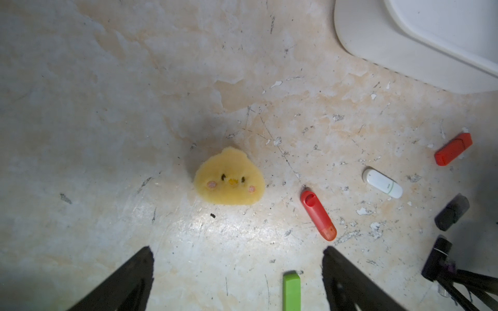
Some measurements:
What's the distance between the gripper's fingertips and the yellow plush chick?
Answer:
6.2 cm
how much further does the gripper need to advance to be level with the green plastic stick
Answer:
5.3 cm
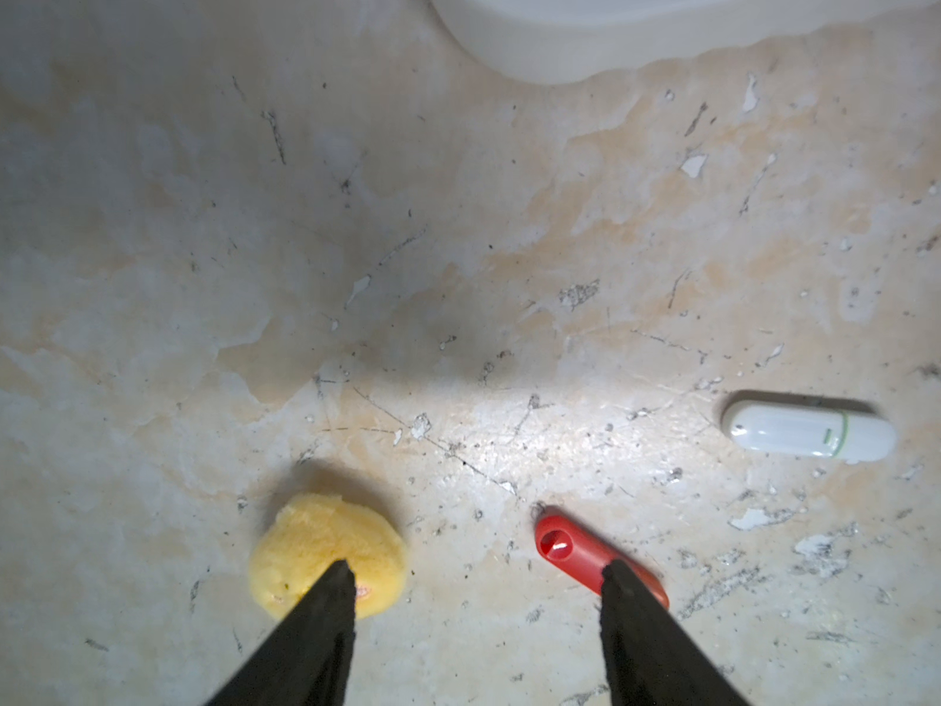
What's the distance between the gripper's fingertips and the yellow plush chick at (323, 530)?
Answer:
8.1 cm
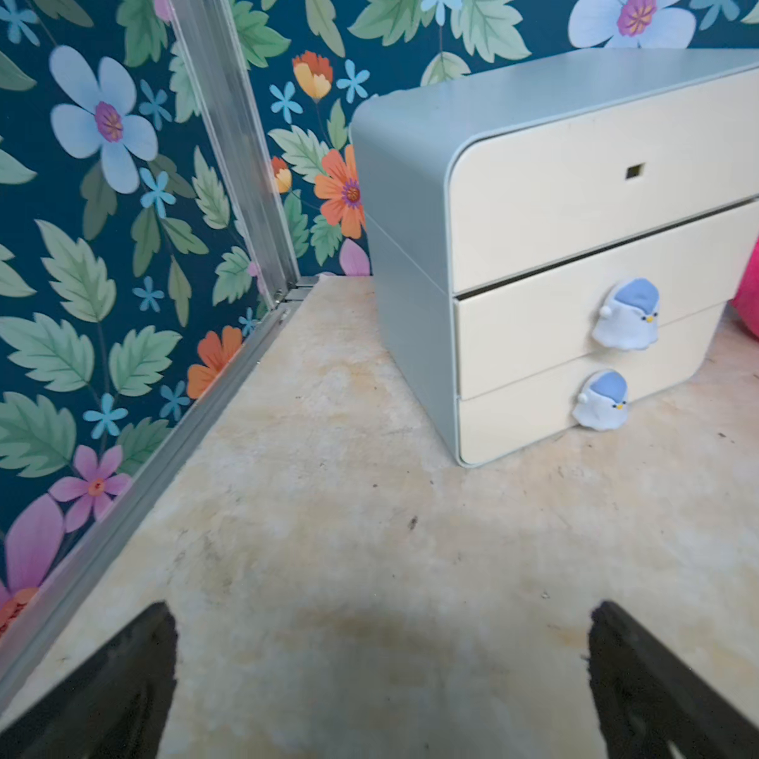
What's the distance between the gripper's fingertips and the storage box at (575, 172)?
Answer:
16.4 cm
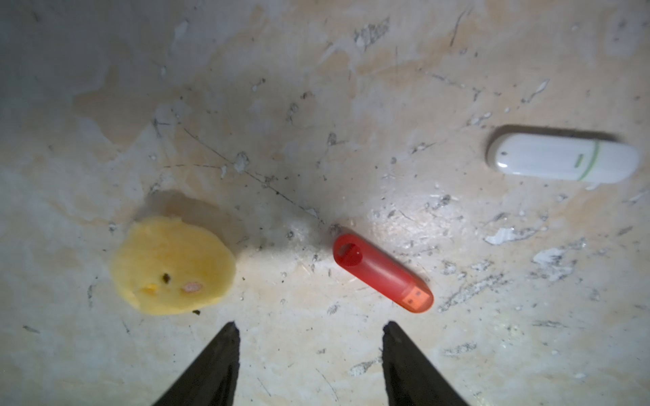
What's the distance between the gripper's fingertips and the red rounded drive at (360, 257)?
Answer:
4.0 cm
